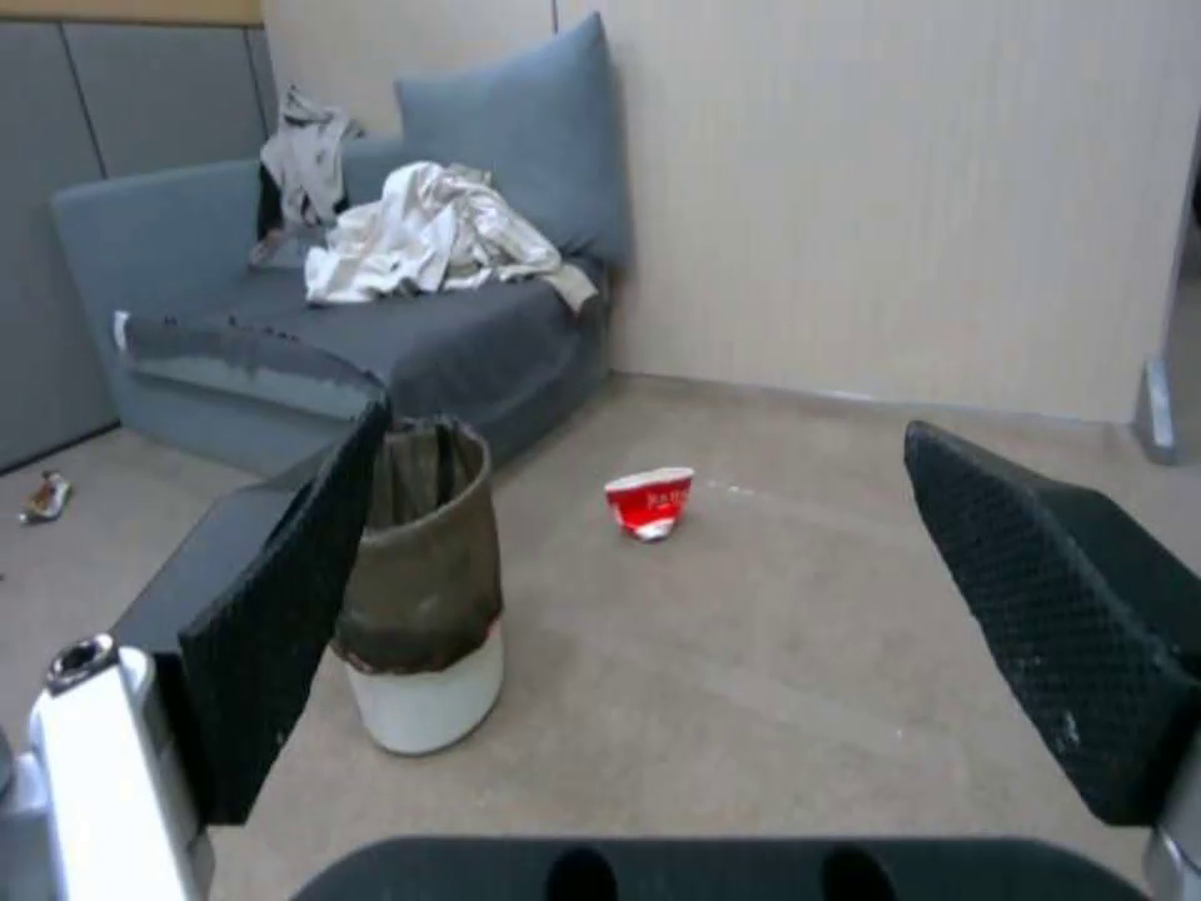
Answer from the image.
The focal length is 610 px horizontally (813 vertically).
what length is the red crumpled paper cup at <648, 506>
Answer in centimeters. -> about 12.8 centimeters
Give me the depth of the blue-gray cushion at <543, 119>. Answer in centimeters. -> about 144.5 centimeters
